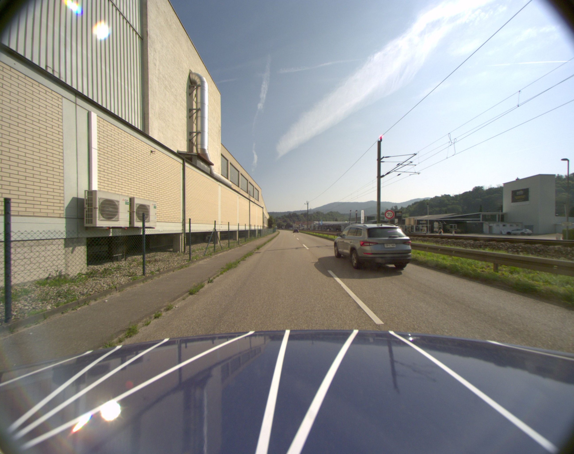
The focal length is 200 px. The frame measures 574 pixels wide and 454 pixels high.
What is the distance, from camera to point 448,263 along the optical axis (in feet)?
15.6

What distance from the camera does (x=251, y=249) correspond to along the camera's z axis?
50.0 ft

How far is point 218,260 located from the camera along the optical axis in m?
10.3

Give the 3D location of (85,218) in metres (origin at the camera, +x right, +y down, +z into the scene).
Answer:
(-5.28, -0.29, 5.24)

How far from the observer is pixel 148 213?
7194 mm

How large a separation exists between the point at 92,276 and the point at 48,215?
1894mm

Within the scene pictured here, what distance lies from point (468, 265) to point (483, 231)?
66244 millimetres

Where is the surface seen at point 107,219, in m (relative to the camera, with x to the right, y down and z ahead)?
(-5.03, -0.28, 5.61)

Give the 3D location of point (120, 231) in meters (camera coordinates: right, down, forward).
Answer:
(-5.03, 0.07, 6.04)

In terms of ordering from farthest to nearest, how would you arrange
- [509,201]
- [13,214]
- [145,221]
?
[509,201], [145,221], [13,214]

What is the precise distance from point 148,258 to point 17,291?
4842mm

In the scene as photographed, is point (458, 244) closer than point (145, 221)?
No

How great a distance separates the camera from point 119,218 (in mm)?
6024

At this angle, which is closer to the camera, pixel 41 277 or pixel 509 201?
pixel 41 277

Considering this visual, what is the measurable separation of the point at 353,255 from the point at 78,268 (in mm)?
8092

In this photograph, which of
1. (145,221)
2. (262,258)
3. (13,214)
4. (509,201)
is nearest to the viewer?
(13,214)

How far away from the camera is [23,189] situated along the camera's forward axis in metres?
4.28

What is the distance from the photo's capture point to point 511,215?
5520 centimetres

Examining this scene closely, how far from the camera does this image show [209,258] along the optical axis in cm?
1044

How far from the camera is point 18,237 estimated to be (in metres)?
4.19

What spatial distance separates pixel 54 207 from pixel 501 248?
16729 millimetres

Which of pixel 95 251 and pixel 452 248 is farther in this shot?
pixel 452 248

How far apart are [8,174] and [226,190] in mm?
12907
